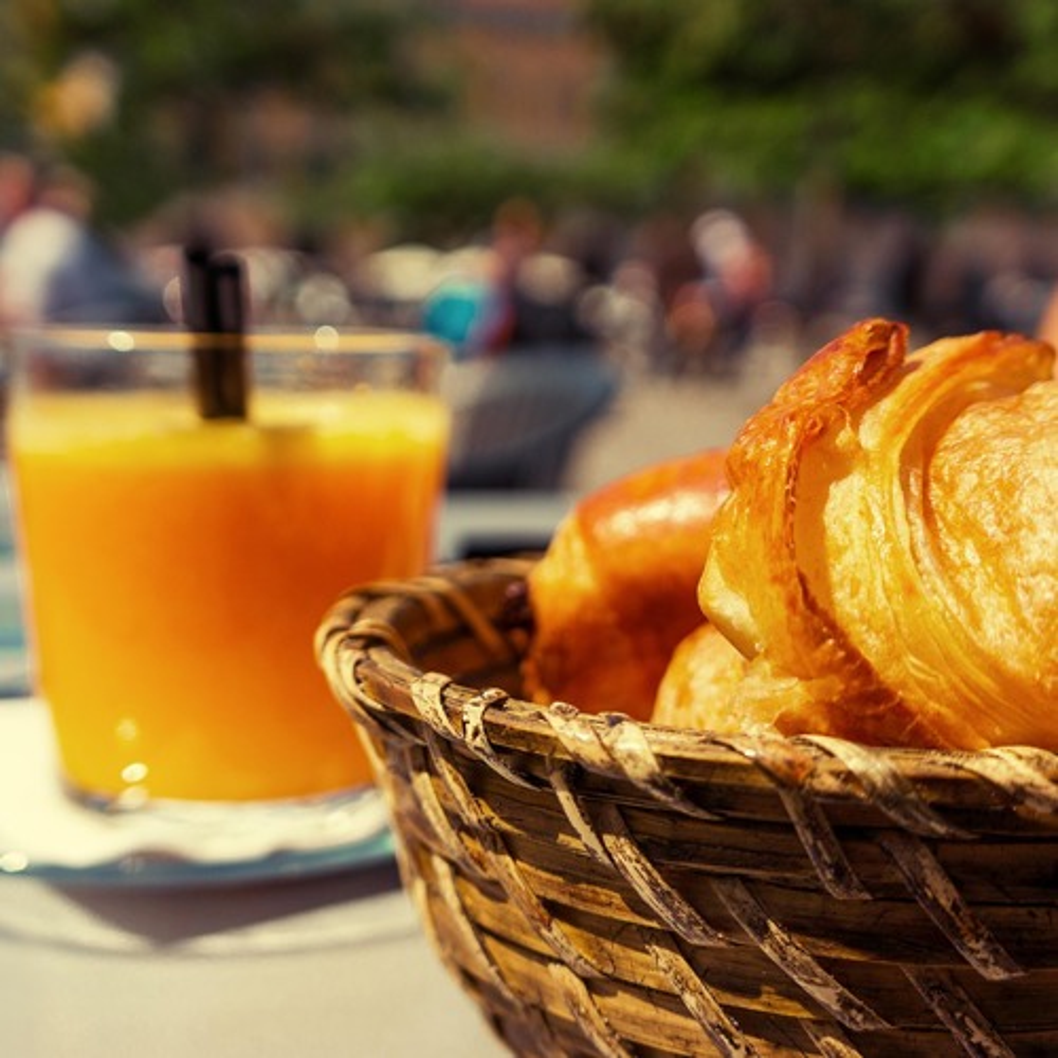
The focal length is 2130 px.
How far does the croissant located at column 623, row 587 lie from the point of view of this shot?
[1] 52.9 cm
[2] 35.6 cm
[2] 35.6 cm
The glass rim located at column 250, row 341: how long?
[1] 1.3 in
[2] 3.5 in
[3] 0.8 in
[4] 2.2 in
[2] 3.5 in
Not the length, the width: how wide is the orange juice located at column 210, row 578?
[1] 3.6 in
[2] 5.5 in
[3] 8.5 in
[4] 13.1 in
[1] 3.6 in
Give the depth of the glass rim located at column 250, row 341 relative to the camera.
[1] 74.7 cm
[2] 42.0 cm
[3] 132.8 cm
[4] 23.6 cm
[2] 42.0 cm
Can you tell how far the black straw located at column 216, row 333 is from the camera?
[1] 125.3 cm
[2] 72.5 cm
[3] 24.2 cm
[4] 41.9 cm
[4] 41.9 cm
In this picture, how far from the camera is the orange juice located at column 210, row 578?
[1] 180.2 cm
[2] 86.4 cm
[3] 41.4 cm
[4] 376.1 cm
[3] 41.4 cm
